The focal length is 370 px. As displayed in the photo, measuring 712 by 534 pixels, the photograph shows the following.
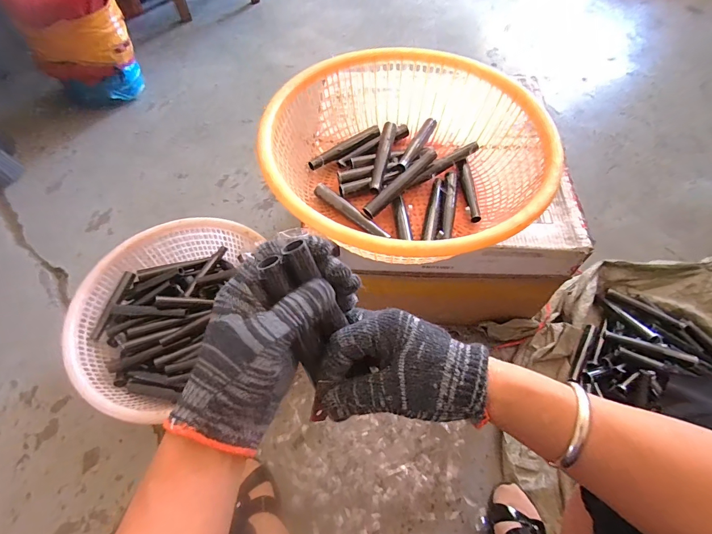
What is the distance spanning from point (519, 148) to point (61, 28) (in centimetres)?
114.6

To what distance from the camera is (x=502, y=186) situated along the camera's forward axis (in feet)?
1.922

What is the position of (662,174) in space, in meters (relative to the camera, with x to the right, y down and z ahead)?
(0.873, -0.264, 1.055)

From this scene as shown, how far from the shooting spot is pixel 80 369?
64.7 centimetres

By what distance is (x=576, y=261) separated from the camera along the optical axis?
0.574 m

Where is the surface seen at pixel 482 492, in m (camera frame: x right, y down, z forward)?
(0.223, 0.396, 0.652)

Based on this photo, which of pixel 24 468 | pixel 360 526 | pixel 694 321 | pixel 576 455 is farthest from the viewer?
pixel 694 321

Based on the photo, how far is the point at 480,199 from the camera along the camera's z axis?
0.617 metres

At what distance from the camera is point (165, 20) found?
4.473 feet

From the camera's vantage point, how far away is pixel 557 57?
1.410 m

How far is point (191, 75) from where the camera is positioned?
1.205m

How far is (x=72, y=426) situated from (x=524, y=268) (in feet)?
2.862

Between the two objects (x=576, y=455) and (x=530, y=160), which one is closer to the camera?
(x=576, y=455)

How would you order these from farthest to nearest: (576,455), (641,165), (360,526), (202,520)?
(641,165) > (360,526) > (576,455) > (202,520)

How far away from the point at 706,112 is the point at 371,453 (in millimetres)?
1380

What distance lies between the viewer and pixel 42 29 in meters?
0.926

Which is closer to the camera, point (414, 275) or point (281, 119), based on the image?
point (281, 119)

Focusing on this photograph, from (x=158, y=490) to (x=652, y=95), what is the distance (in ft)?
5.096

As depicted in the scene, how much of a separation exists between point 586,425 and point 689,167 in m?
1.171

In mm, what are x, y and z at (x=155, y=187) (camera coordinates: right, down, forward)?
(-544, -217, 1008)

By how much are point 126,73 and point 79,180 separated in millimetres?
366

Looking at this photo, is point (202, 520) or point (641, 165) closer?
point (202, 520)

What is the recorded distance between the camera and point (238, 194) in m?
1.008
